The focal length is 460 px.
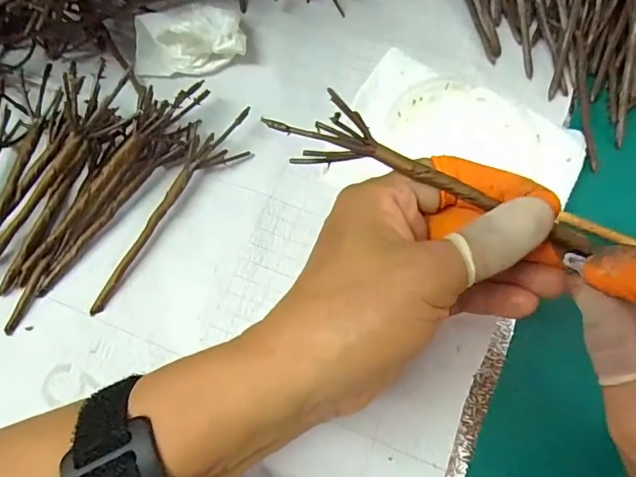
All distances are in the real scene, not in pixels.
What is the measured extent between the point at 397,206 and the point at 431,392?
0.109 m

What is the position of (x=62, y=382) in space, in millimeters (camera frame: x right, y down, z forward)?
(-131, 74, 233)

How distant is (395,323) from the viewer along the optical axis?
0.494ft

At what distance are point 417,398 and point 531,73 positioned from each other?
220 mm

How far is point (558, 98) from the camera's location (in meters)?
0.298

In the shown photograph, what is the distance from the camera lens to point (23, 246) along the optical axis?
9.93 inches

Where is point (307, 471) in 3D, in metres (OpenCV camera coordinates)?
(-0.005, 0.112, 0.221)

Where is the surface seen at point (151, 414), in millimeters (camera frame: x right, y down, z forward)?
(-60, 63, 163)

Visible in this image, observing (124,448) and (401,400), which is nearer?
(124,448)

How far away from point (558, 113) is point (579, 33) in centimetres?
5.6

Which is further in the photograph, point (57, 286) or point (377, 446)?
point (57, 286)

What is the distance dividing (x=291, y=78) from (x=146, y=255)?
147 millimetres

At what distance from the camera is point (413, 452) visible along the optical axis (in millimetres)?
222

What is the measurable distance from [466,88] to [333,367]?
21.6 centimetres

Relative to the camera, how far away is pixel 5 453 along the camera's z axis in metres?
0.178

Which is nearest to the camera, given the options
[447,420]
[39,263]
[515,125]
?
[447,420]

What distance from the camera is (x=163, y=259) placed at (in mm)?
255

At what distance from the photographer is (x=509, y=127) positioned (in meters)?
0.284

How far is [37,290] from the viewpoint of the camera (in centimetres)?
24.8

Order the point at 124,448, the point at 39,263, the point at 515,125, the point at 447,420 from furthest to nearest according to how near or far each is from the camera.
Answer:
the point at 515,125 > the point at 39,263 > the point at 447,420 > the point at 124,448

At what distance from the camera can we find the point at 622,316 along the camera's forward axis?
0.517ft

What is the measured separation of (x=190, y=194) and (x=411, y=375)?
0.522ft

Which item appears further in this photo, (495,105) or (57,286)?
(495,105)
